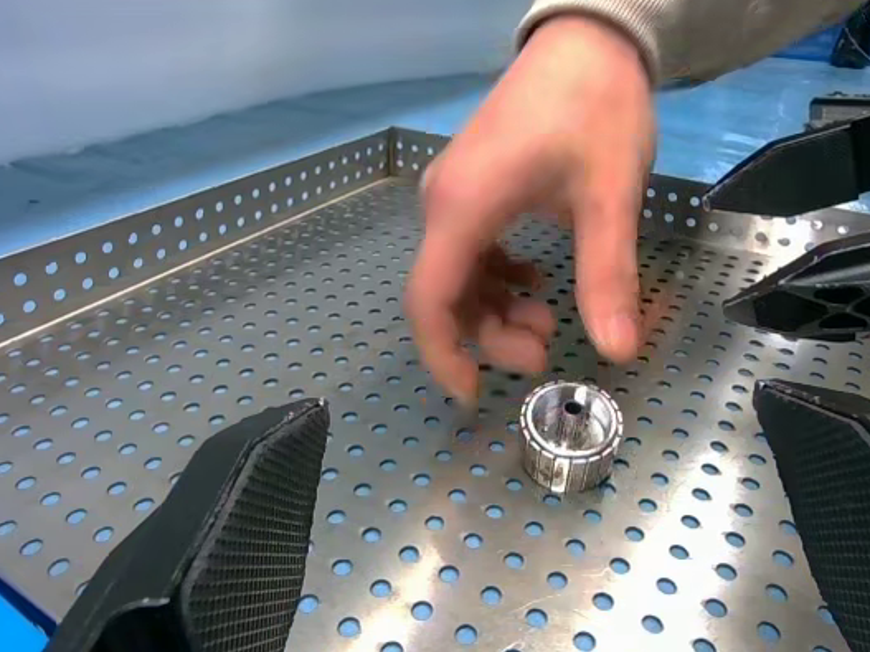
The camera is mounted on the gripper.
A grasp on the roller requires a jaw opening of about 3.6 cm.
